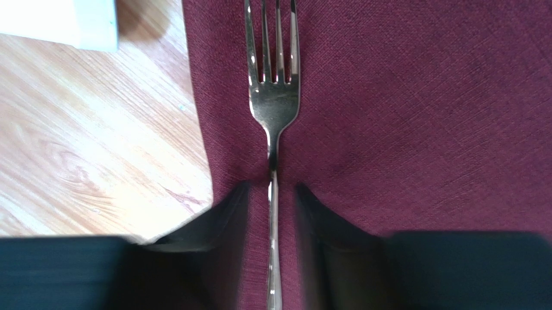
What's the lateral misalignment of the napkin near column 421, row 116 relative to the jaws? Tell me briefly.

Estimate: 7.0 cm to the right.

Distance from the end of the fingers to the fork near column 274, row 103, please. Tell me briefly.

About 4.5 cm straight-line.

How far does the hand need to go straight ahead to be even with the napkin near column 421, row 116? Tell me briefly.

Roughly 1.4 cm.

